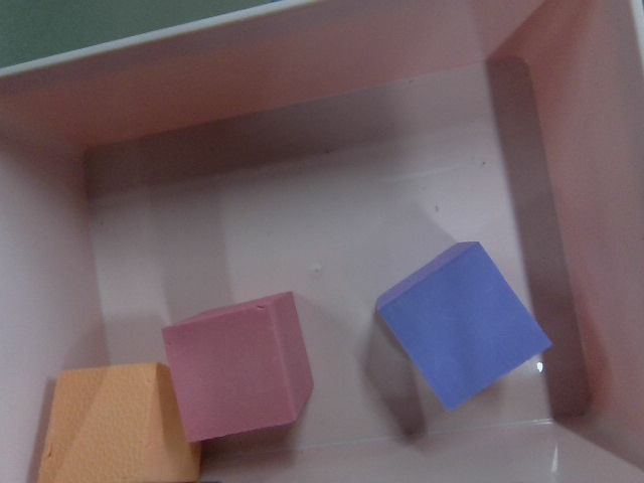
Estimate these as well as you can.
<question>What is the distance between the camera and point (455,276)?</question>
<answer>0.230 m</answer>
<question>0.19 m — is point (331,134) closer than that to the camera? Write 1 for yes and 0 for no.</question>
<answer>0</answer>
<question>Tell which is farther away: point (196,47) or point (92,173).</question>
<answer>Point (92,173)</answer>
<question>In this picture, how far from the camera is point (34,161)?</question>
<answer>0.286 m</answer>
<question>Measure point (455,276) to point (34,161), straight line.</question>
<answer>0.258 m</answer>
